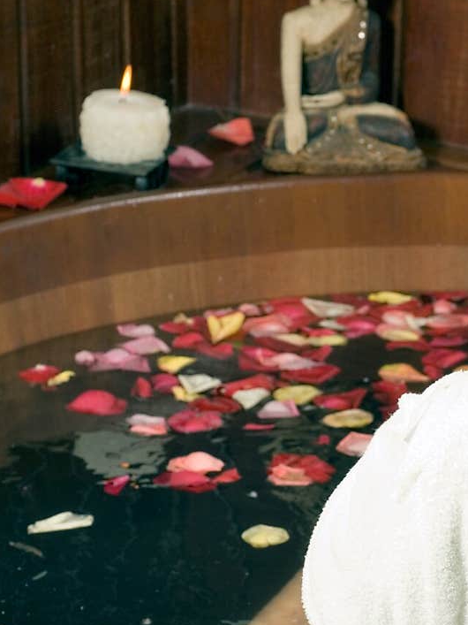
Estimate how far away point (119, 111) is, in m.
2.828
